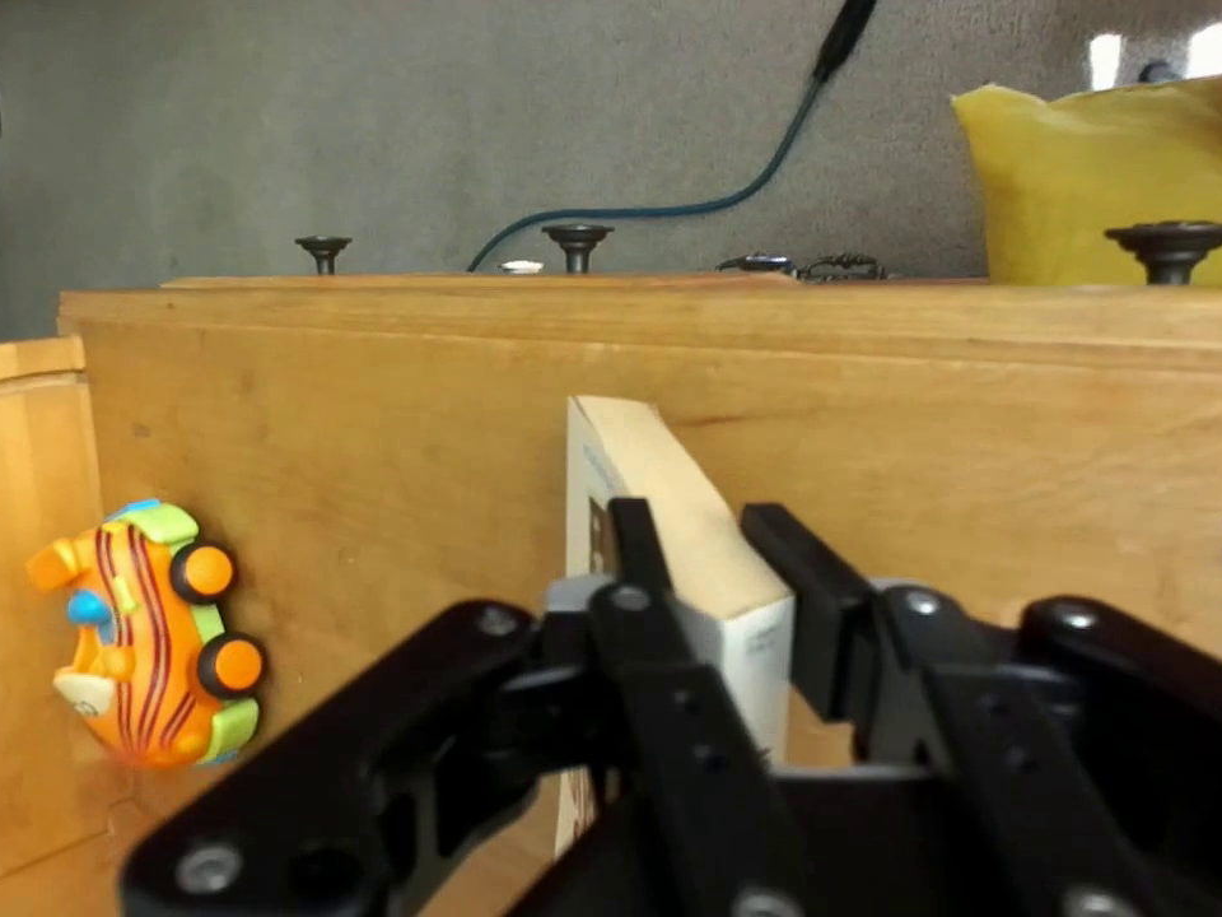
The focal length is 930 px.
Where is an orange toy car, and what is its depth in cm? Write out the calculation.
Pixel: (152, 624)
Edges: (109, 520), (191, 764)
Apparent size = sqrt((191 - 109)**2 + (764 - 520)**2) = 257 px
Real size ~ 11.2 cm
Distance = focal length * real size / apparent size = 930 * 11.2 / 257 = 40.5 cm
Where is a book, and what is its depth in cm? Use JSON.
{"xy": [656, 451], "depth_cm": 21.0}
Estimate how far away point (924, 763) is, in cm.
9.4
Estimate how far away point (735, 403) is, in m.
0.236
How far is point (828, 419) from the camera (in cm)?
22.0
